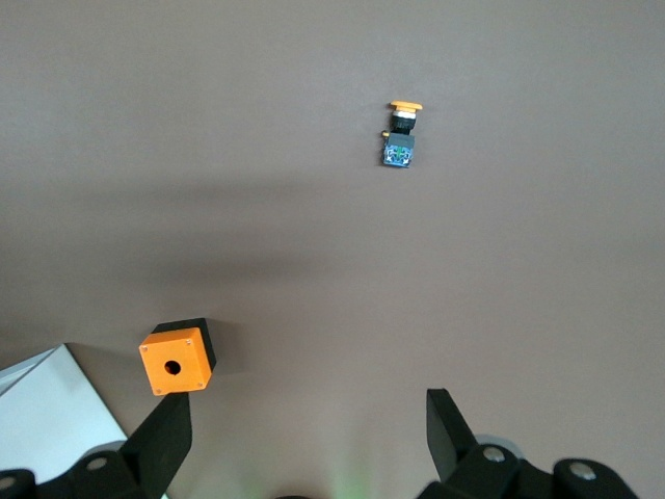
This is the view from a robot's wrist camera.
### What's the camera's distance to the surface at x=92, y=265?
55.1 centimetres

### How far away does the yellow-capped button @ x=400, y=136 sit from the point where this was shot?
48.9 centimetres

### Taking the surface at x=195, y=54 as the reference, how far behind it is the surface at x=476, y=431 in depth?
16.4 centimetres

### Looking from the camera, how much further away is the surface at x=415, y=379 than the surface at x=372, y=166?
9.1 centimetres

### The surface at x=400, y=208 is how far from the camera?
54.0 centimetres

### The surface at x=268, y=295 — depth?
57.0 centimetres

